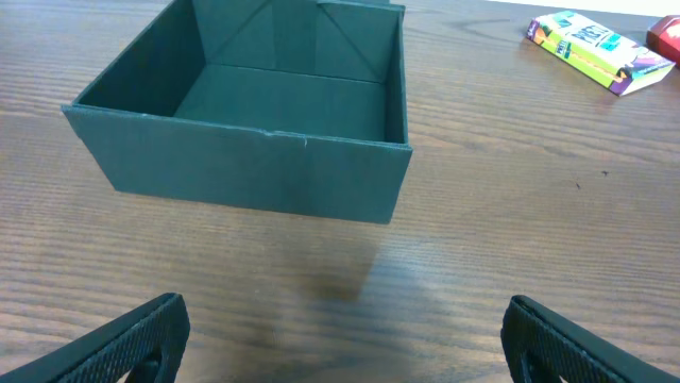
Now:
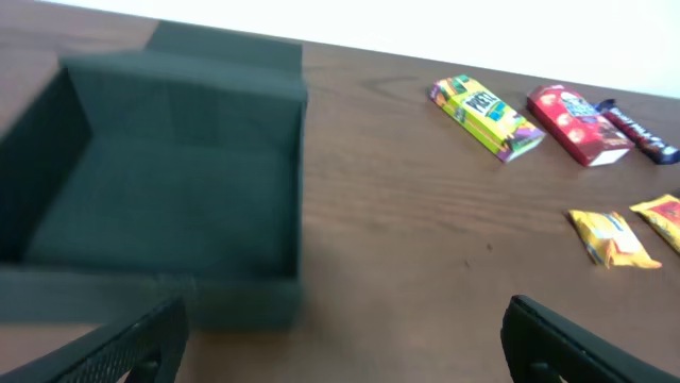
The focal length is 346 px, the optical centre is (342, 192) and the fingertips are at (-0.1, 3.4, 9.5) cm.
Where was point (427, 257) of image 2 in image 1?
[531, 176]
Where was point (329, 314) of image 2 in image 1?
[427, 214]
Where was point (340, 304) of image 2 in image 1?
[438, 207]
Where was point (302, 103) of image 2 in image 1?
[399, 14]
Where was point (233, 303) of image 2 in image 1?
[338, 169]
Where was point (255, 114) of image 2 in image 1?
[352, 30]
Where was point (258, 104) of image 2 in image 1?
[356, 19]
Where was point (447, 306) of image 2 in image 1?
[556, 221]
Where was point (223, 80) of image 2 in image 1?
out of view
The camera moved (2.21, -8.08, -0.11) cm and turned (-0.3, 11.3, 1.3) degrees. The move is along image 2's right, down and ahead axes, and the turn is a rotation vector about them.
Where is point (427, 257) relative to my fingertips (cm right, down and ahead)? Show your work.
Same point in image 1: (531, 176)
Lens distortion: small
With the camera's turn undone = (531, 176) rotated by (0.3, -11.3, -1.3) degrees = (450, 172)
Shift in y = 172 - 257 = -85 px
Pixels from centre = 172 - 192 = -20 px
Depth = (focal length × move down - pixels from centre × move ahead) / shift = (346 × (-8.08) - (-20) × (-0.11)) / (-85) = (-2795.68 - 2.2) / (-85) = -2797.88 / (-85) = 32.9 cm
Right of the camera = (x - centre x) × depth / focal length = (427 - 342) × 32.9 / 346 = 8.1 cm
Down from the camera = (y - centre y) × depth / focal length = (257 - 192) × 32.9 / 346 = 6.2 cm
Offset = (right, down, depth) - fingertips = (8.1, 6.2, 32.9) - (-0.1, 3.4, 9.5) = (8.2, 2.8, 23.4) cm
Between the fingers? no
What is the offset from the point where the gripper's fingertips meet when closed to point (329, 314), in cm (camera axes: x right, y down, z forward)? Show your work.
Same point in image 1: (427, 214)
Lens distortion: small
With the camera's turn undone = (427, 214) rotated by (0.3, -11.3, -1.3) degrees = (358, 210)
Shift in y = 210 - 314 = -104 px
Pixels from centre = 210 - 192 = 18 px
Depth = (focal length × move down - pixels from centre × move ahead) / shift = (346 × (-8.08) - 18 × (-0.11)) / (-104) = (-2795.68 - (-1.98)) / (-104) = -2793.7 / (-104) = 26.9 cm
Right of the camera = (x - centre x) × depth / focal length = (329 - 342) × 26.9 / 346 = -1.0 cm
Down from the camera = (y - centre y) × depth / focal length = (314 - 192) × 26.9 / 346 = 9.5 cm
Offset = (right, down, depth) - fingertips = (-1.0, 9.5, 26.9) - (-0.1, 3.4, 9.5) = (-0.9, 6.1, 17.4) cm
Between the fingers? no
